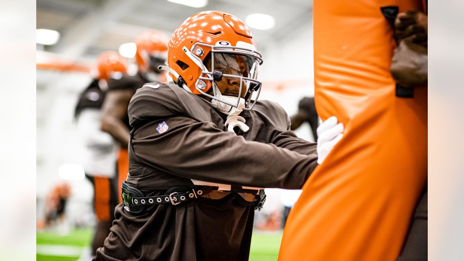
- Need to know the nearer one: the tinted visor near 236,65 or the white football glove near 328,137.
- The white football glove sits closer.
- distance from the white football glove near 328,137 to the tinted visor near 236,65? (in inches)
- Approximately 20.5 inches.
